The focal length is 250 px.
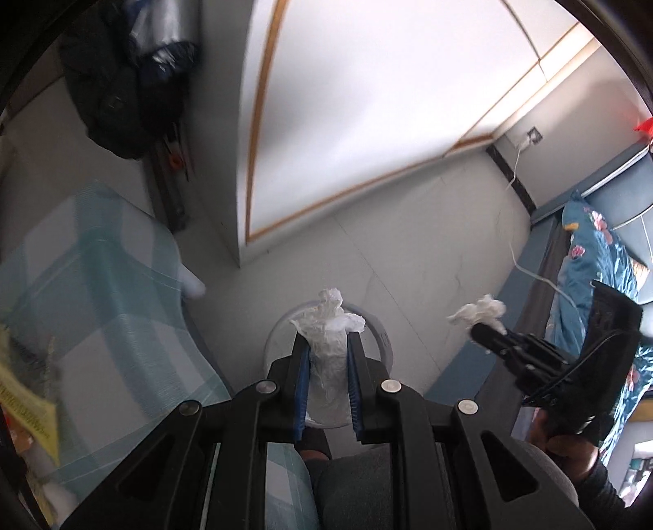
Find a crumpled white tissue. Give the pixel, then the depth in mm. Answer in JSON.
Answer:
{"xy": [327, 326], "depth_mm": 107}

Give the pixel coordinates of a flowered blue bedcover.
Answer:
(604, 277)

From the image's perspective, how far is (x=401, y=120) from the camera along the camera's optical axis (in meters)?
0.354

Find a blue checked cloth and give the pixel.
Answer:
(94,294)

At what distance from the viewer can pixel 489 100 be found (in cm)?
44.7

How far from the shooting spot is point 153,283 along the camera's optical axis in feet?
0.701

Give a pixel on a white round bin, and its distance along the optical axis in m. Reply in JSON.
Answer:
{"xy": [378, 336], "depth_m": 0.379}

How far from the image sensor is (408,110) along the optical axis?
329 millimetres

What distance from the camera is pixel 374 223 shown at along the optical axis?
0.691m

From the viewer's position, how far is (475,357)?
56.3cm

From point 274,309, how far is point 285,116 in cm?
41.4

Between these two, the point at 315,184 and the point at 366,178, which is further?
the point at 366,178

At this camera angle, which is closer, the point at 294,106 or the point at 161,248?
the point at 294,106

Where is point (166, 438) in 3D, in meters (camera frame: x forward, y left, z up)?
(0.050, 0.045, -0.045)

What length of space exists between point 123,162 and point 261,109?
68.1cm

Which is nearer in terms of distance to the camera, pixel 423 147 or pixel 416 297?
pixel 423 147

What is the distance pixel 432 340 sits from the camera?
2.104ft

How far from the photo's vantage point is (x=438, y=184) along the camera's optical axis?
0.853 meters

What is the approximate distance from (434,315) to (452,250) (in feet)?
0.838

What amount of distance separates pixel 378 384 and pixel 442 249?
0.777 m

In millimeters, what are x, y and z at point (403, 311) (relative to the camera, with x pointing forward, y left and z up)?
(639, -205, -86)
